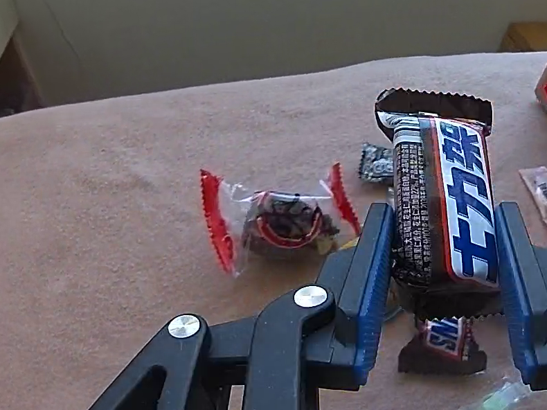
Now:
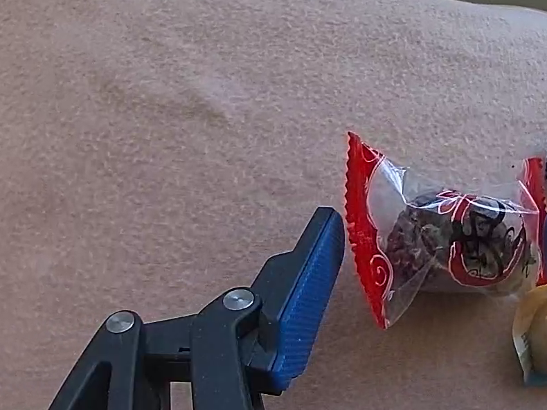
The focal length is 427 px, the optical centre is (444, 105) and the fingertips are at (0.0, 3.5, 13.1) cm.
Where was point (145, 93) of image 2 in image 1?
[106, 181]
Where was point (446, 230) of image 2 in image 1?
[258, 211]
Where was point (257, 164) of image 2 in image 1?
[172, 206]
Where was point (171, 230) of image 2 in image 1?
[129, 251]
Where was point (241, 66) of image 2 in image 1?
[159, 153]
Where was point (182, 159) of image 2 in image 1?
[132, 212]
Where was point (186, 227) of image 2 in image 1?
[137, 248]
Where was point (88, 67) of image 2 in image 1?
[73, 173]
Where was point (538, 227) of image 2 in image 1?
[343, 209]
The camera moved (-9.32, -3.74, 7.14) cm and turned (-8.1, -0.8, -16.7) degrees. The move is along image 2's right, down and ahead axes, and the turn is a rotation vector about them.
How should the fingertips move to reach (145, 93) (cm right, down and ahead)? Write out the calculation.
Same point in image 1: (106, 181)
Lens distortion: too large to triangulate
Estimated depth ≈ 12.7 cm
Right of the camera ≈ -10.9 cm
Down from the camera ≈ -0.4 cm
Offset = (right, down, depth) - fingertips = (-10.9, -0.4, 12.7) - (0.0, 3.5, 13.1) = (-10.9, -3.9, -0.4) cm
Between the fingers? no
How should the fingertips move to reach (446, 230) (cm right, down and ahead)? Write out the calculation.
Same point in image 1: (258, 211)
Lens distortion: too large to triangulate
Estimated depth ≈ 11.7 cm
Right of the camera ≈ 0.1 cm
Down from the camera ≈ 3.6 cm
Offset = (right, down, depth) - fingertips = (0.1, 3.6, 11.7) - (0.0, 3.5, 13.1) = (0.1, 0.1, -1.4) cm
Between the fingers? yes
